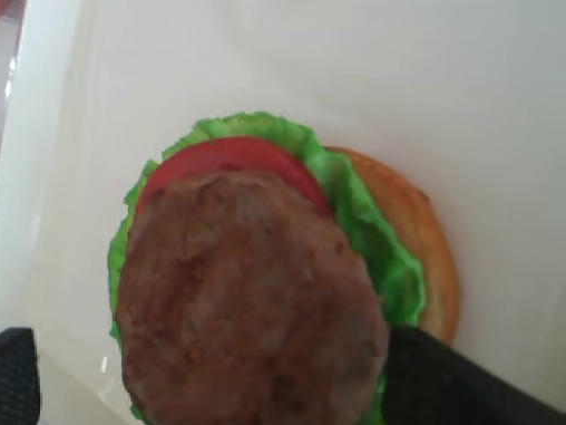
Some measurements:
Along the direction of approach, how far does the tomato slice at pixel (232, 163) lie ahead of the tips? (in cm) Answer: 5.7
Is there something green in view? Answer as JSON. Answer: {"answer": "yes"}
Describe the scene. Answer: A burger patty, a red tomato slice, green lettuce and a golden-brown bun are stacked in an offset pile on a pale surface. Dark gripper parts show at the lower left and lower right edges. The picture is slightly blurry.
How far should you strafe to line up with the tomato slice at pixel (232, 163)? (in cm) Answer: right: 0.7
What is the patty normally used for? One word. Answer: Eating
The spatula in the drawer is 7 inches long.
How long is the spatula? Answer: 7 inches
